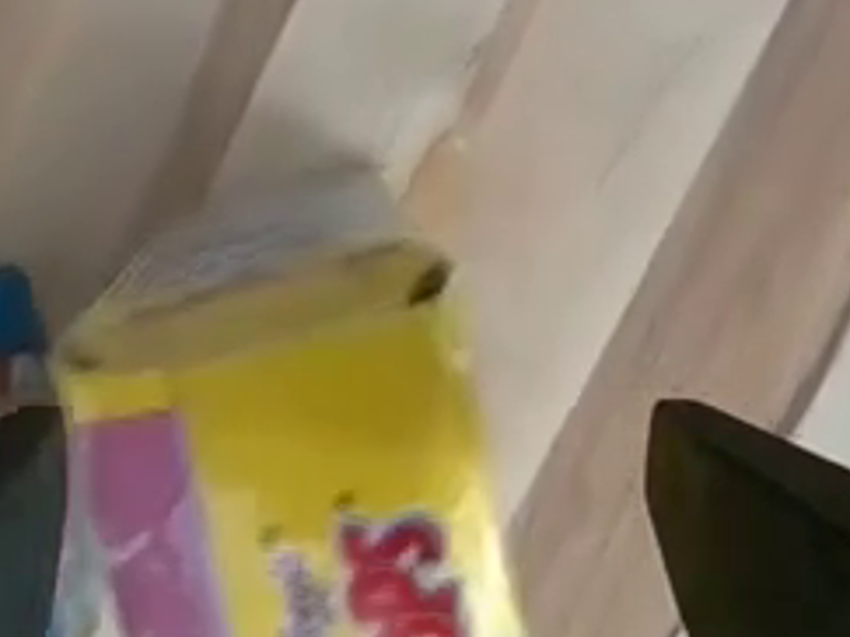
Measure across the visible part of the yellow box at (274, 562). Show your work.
True span: about 4.0 cm
Opposite edges: (110, 595), (494, 520)
Span in the image = sqrt((494 - 110)^2 + (595 - 520)^2) = 391 px
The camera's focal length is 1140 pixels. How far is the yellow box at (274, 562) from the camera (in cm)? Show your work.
Distance = focal length * true span / span in the image = 1140 * 4.0 / 391 = 11.7 cm
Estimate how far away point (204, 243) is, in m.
0.189
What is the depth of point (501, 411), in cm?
23.7
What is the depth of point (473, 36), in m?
0.226
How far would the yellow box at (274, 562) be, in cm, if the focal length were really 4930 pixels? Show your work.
Distance = focal length * true span / span in the image = 4930 * 4.0 / 391 = 50.4 cm
